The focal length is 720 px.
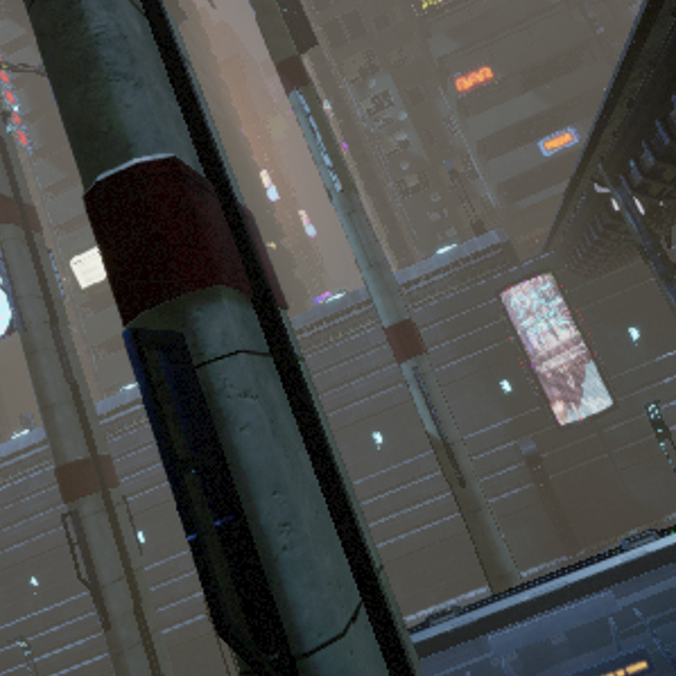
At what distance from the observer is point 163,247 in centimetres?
531

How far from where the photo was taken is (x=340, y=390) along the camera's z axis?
111 ft

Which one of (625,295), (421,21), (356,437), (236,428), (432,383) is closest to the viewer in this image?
(236,428)

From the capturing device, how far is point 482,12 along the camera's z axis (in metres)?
43.4

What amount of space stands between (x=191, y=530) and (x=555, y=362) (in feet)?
97.3

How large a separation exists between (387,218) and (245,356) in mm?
42190

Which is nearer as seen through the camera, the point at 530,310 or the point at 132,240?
the point at 132,240

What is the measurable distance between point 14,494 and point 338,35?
33.4 m

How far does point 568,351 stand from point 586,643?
13.8 m

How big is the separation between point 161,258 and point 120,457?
32519 millimetres

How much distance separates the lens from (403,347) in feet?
67.6

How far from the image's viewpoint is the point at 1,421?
2480 inches

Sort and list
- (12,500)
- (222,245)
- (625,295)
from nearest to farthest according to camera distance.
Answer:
1. (222,245)
2. (625,295)
3. (12,500)

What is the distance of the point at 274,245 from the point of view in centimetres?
5759

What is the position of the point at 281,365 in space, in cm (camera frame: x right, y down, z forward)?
(-47, 18, 613)

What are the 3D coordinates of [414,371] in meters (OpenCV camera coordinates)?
(2.09, 0.78, 19.81)

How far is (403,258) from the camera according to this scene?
50.8m

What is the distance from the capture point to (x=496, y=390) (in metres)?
32.6

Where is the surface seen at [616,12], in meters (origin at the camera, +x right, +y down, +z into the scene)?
(18.13, -21.32, 44.29)

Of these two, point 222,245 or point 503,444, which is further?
point 503,444

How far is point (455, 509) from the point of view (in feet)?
107

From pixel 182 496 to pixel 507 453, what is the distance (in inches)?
1151
